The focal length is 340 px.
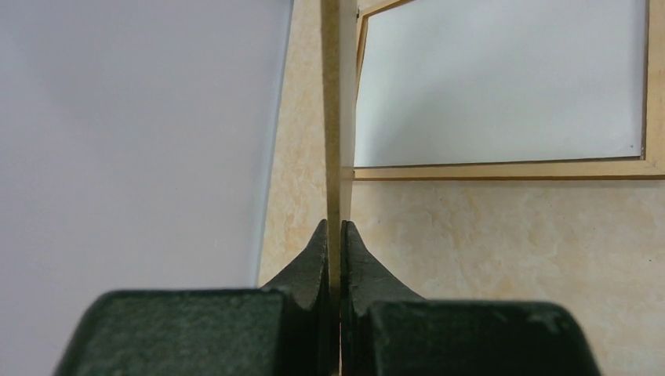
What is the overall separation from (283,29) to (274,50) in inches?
2.87

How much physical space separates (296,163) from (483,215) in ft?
1.331

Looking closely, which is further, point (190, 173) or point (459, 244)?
point (190, 173)

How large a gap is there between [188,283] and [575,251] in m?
0.620

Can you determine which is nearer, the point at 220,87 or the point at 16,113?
the point at 16,113

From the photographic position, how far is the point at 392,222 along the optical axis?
526mm

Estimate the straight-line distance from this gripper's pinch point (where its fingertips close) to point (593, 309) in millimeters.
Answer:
339

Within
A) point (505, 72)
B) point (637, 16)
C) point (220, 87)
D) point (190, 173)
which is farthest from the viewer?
point (220, 87)

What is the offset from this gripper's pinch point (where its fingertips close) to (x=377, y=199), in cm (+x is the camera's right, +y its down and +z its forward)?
(6.4, -0.1, 40.4)

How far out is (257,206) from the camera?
0.770 m

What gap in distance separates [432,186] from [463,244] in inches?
3.72

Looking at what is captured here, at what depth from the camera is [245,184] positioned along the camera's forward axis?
750 mm

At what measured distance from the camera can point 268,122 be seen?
81.1 centimetres

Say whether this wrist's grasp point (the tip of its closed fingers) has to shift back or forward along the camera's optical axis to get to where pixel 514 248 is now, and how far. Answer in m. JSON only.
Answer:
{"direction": "forward", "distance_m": 0.252}

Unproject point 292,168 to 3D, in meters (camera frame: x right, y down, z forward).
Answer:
(-0.098, -0.041, 0.723)

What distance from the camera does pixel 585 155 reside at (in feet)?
1.208

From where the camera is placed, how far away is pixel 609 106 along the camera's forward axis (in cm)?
36.5

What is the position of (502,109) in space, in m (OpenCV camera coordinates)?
(0.218, -0.105, 0.447)

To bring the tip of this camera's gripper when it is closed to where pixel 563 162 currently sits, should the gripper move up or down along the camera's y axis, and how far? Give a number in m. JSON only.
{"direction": "up", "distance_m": 0.049}

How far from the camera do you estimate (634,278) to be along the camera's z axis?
0.324 meters

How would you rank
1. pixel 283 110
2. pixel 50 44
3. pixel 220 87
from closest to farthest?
pixel 50 44
pixel 220 87
pixel 283 110

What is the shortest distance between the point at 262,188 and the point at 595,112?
24.46 inches

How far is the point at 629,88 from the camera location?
357 mm

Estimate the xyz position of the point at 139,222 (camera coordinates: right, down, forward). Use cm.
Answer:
(-34.8, 6.0, 58.9)

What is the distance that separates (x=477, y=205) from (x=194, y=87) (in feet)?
1.900

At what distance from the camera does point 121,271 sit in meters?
0.563

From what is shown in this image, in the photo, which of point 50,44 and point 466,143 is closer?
point 466,143
